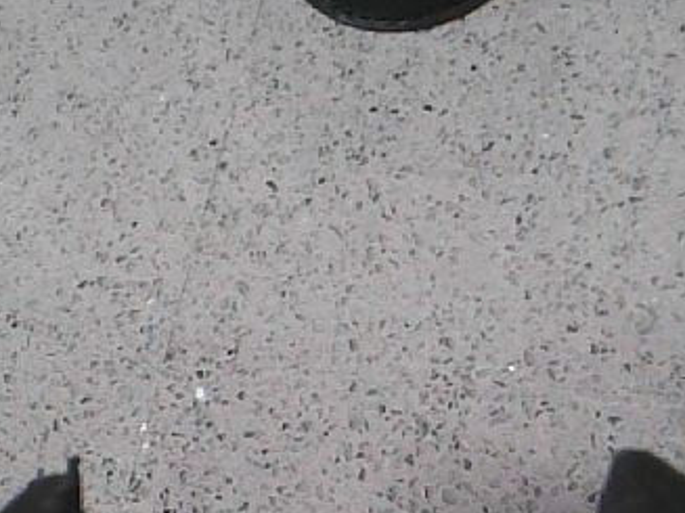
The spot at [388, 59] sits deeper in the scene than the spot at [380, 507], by 1.9 inches.
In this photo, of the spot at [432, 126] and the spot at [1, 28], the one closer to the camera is the spot at [432, 126].
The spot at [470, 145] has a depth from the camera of 11.1 inches.
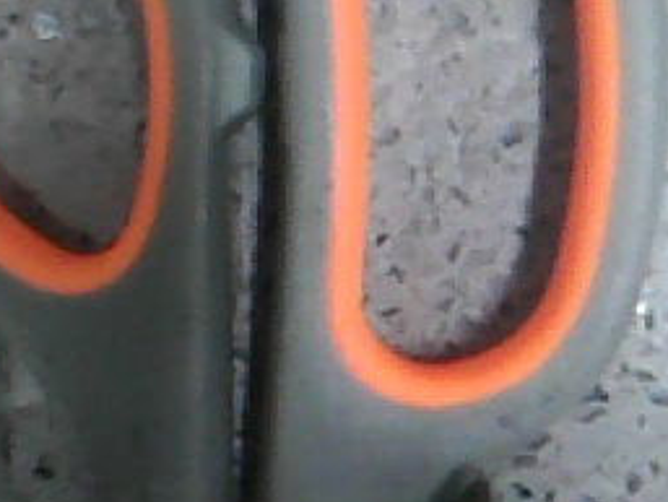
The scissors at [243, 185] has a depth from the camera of 4.6 inches.
